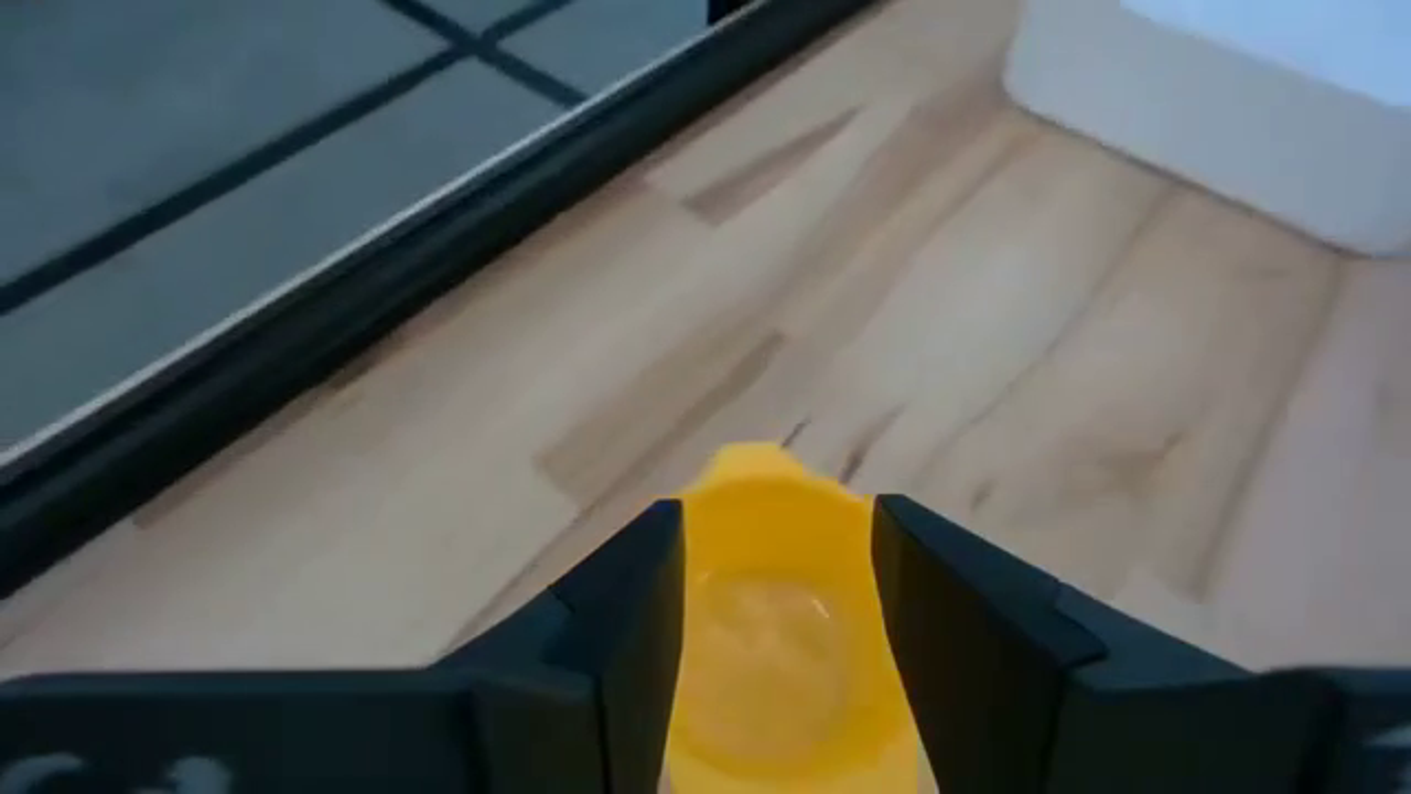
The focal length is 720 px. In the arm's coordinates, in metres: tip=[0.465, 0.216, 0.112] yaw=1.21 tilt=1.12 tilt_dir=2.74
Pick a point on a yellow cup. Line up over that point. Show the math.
Yellow cup: at (777, 640)
Going straight down, the gripper lands at: (733, 722)
Error right in the image ≈ 0.011 m
Error up in the image ≈ 0.018 m
Image right, in the arm's axes = (cos(yaw), sin(yaw)) = (cos(1.21), sin(1.21)) = (0.353, 0.936)
Image up, in the arm's axes = (-sin(yaw), cos(yaw)) = (-0.936, 0.353)
Move = error right * image right + error up * image up = 0.011 * (0.353, 0.936) + 0.018 * (-0.936, 0.353) = (-0.013, 0.017) m
Target = tip + move = (0.465, 0.216) + (-0.013, 0.017) = (0.452, 0.233) m
Length of the move = sqrt((-0.013)^2 + 0.017^2) = 0.021 m
Lined up already (within 0.02 m)? 0.021 >= 0.02, so no
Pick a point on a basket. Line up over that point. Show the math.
Basket: at (1235, 111)
Going straight down, the gripper lands at: (733, 722)
Error right in the image ≈ 0.200 m
Error up in the image ≈ 0.215 m
Image right, in the arm's axes = (cos(yaw), sin(yaw)) = (cos(1.21), sin(1.21)) = (0.353, 0.936)
Image up, in the arm's axes = (-sin(yaw), cos(yaw)) = (-0.936, 0.353)
Move = error right * image right + error up * image up = 0.200 * (0.353, 0.936) + 0.215 * (-0.936, 0.353) = (-0.131, 0.263) m
Target = tip + move = (0.465, 0.216) + (-0.131, 0.263) = (0.334, 0.479) m
Length of the move = sqrt((-0.131)^2 + 0.263^2) = 0.294 m
Lined up already (within 0.02 m)? 0.294 >= 0.02, so no
